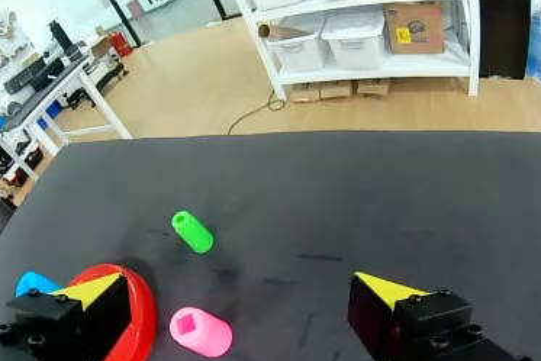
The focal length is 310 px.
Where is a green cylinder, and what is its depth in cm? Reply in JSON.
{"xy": [195, 232], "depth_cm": 32.7}
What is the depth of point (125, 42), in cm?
383.7
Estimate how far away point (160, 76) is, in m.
2.830
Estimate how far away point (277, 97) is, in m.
1.806
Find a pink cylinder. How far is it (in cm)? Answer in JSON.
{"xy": [200, 332], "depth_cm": 22.6}
